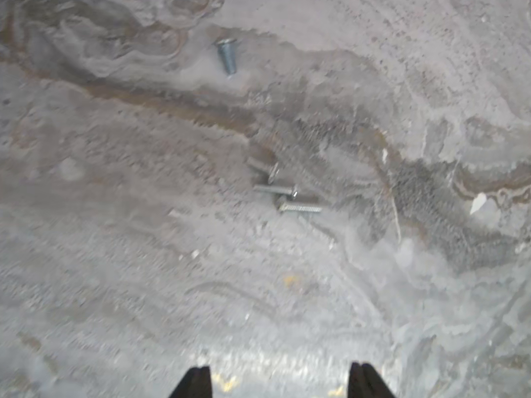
The gap between the jaw tips and the lone screw @ <226, 57> is about 129 mm.
